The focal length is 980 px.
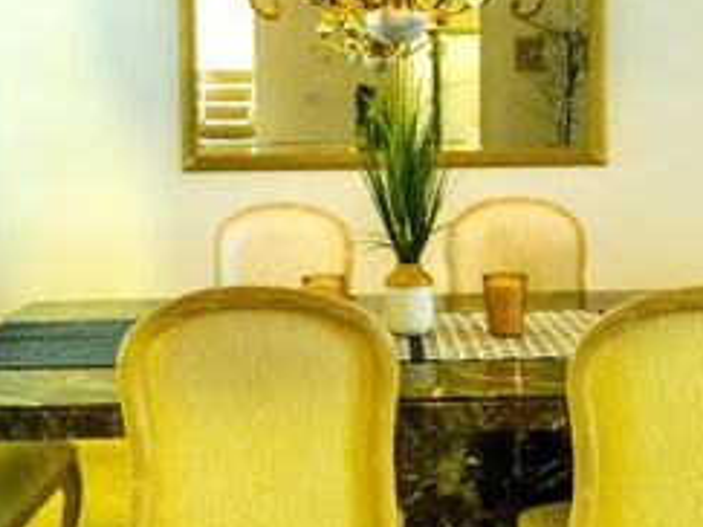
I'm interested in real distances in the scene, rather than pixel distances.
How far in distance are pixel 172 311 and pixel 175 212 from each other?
2.12m

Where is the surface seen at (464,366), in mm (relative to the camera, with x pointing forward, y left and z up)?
(1926, -220, -192)

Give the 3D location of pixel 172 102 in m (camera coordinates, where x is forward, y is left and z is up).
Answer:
(3.49, 0.64, 0.58)

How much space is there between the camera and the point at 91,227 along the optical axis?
11.7ft

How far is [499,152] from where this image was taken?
11.3 ft

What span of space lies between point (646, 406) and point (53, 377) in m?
1.11

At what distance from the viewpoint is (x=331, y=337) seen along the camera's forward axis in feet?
4.91

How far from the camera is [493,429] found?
5.67ft

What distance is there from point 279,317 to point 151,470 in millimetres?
322

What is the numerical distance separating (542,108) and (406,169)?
1.59 m

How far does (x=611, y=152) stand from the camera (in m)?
3.46

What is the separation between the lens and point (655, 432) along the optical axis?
148 cm

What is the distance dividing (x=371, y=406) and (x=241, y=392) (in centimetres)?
20

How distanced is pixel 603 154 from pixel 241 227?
1379 millimetres

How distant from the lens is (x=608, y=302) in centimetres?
250

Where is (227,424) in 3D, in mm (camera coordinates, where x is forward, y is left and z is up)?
(1544, 187, -238)

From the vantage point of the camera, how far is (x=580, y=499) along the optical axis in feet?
4.96

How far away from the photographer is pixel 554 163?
3.45m
